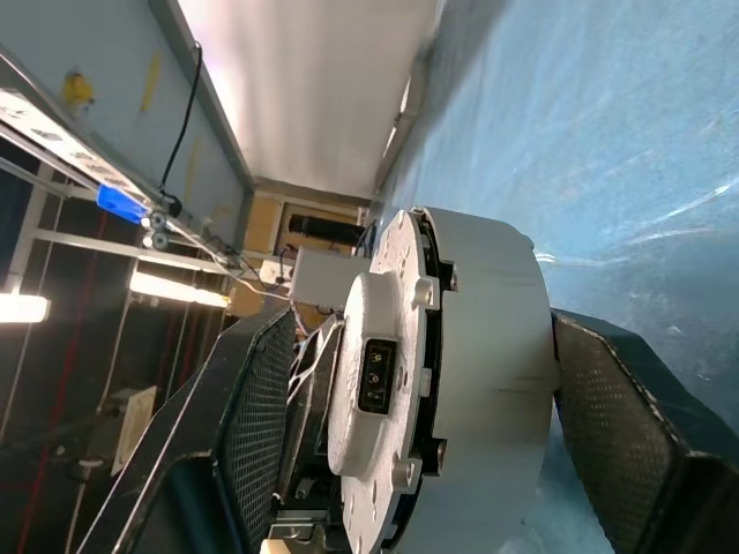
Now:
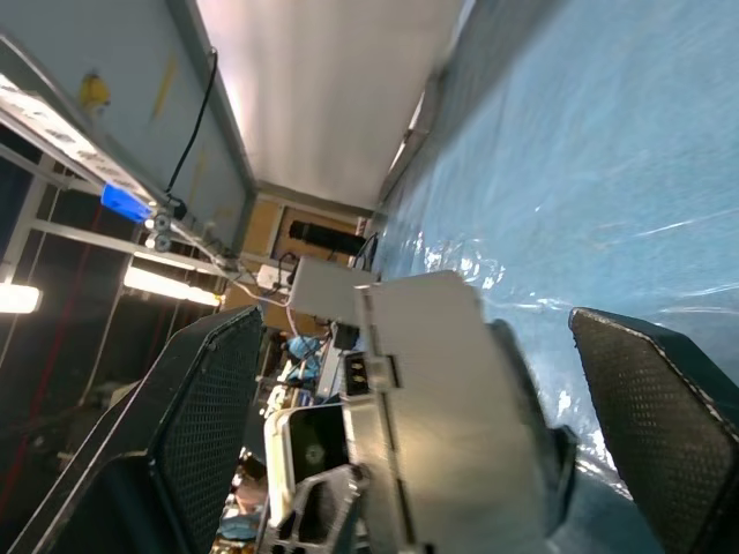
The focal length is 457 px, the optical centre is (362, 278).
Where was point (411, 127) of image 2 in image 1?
[401, 110]
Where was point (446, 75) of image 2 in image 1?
[431, 55]
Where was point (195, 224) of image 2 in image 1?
[192, 221]
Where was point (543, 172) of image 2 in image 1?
[519, 131]
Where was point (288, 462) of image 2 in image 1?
hidden
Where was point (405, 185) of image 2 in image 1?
[399, 169]
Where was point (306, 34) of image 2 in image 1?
[289, 23]
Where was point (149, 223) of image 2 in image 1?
[145, 221]
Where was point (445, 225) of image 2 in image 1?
[434, 201]
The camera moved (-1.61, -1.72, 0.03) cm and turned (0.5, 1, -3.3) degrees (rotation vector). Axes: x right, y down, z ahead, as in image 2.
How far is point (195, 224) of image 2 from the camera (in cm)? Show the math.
In image 1: (192, 221)
Lens distortion: small
Corrected for the turn = (192, 221) rotated by (-0.5, -1, 3.3) degrees = (187, 215)
Shift in y = 215 − 224 = -9 px, too small to triangulate
Depth ≈ 83.9 cm
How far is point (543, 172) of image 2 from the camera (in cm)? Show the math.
In image 1: (519, 131)
Lens distortion: small
Corrected for the turn = (519, 131) rotated by (-0.5, -1, 3.3) degrees = (518, 145)
Shift in y = 145 − 172 = -27 px
Pixels from centre = 145 − 278 = -133 px
Depth = (focal length × move down − pixels from centre × move ahead) / shift = (457 × (-1.72) − (-133) × 0.03) / (-27) = (-786.04 − (-3.99)) / (-27) = -782.05 / (-27) = 29.0 cm
